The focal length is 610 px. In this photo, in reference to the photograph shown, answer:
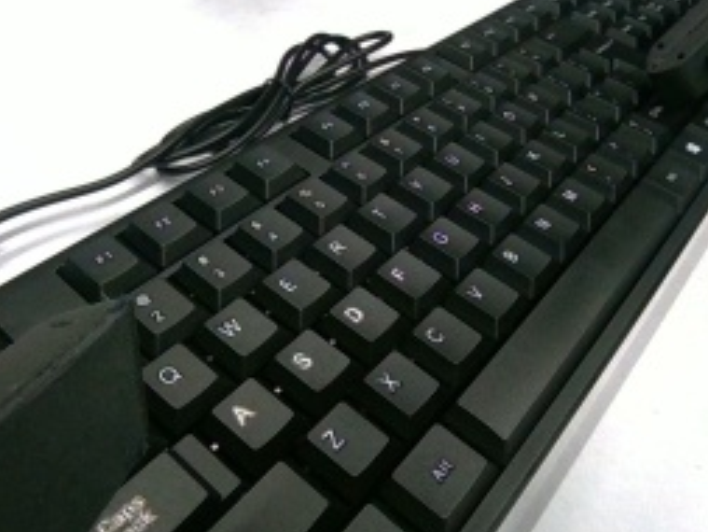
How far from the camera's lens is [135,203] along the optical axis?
208 mm

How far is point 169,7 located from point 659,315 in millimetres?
270

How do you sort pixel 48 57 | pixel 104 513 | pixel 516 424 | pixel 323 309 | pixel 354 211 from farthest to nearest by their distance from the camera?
pixel 48 57 > pixel 354 211 > pixel 323 309 > pixel 516 424 > pixel 104 513

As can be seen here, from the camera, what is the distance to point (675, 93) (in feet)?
0.767

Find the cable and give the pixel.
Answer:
[211, 124]

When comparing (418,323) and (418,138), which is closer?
(418,323)

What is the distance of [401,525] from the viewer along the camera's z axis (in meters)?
0.120

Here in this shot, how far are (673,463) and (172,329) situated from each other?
13.0 centimetres

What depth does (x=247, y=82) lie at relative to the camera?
266mm

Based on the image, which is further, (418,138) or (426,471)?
(418,138)

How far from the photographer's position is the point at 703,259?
0.205m

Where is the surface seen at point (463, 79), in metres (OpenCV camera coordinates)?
(0.044, -0.075, 0.244)

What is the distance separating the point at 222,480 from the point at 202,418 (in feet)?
0.057

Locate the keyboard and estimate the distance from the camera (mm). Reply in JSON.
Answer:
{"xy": [421, 250], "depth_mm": 175}

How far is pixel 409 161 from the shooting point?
0.200 m

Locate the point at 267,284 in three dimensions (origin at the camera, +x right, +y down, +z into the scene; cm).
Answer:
(-2.2, 0.5, 15.8)

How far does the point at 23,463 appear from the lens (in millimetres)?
65

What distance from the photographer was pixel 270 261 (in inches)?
6.55

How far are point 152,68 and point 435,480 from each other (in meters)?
0.220
